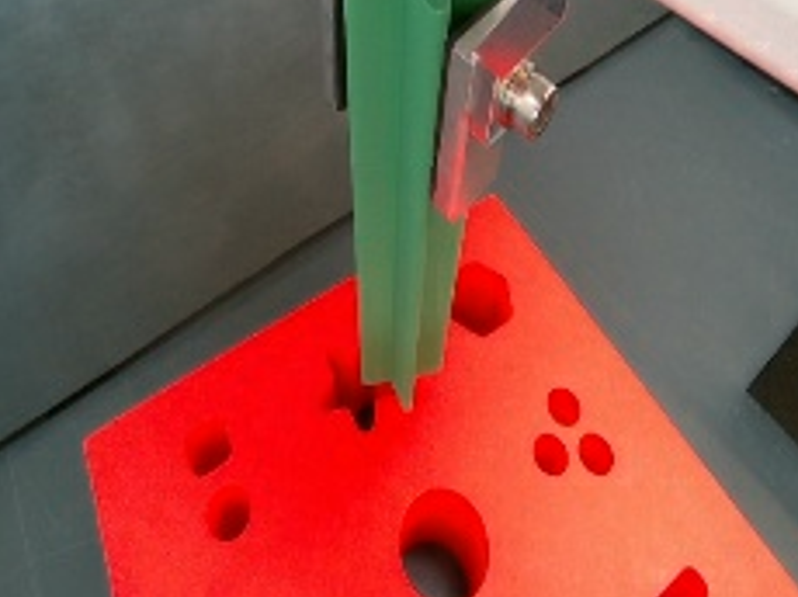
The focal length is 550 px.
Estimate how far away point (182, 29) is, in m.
0.31
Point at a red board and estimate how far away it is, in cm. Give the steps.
Pixel: (248, 511)
Endpoints: (91, 440), (681, 440)
Size in pixels = 681 - 91 = 590 px
True size ~ 26.0 cm
Distance = focal length * true size / size in pixels = 550 * 26.0 / 590 = 24.2 cm
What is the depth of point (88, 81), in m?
0.29
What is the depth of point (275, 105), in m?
0.34
